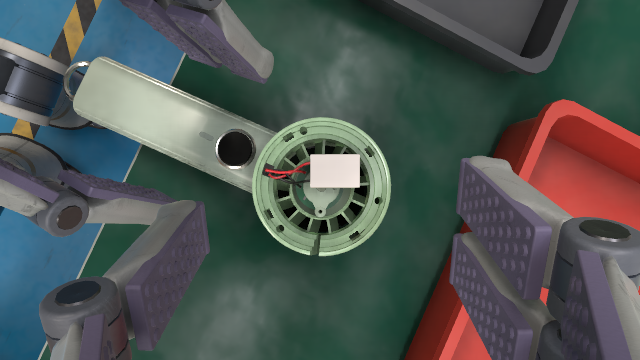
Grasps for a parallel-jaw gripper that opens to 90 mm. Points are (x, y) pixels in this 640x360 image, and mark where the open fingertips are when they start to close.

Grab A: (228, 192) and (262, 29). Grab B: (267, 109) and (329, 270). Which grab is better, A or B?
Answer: B

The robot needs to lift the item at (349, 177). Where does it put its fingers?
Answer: [[298, 266], [328, 102]]

